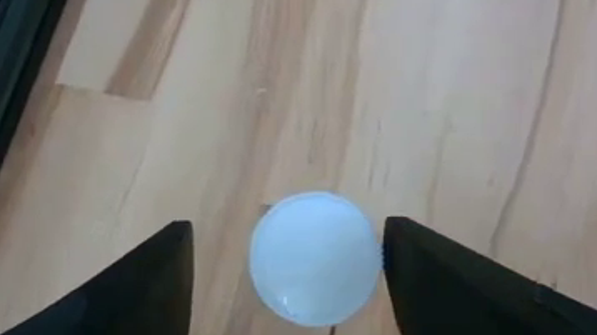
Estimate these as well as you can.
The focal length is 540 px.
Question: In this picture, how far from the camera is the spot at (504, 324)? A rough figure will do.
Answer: Approx. 3 inches

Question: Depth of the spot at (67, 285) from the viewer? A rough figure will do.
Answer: Approx. 7 inches

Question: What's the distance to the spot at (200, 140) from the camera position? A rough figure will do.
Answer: Approx. 7 inches

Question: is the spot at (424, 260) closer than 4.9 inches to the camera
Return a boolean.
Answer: True

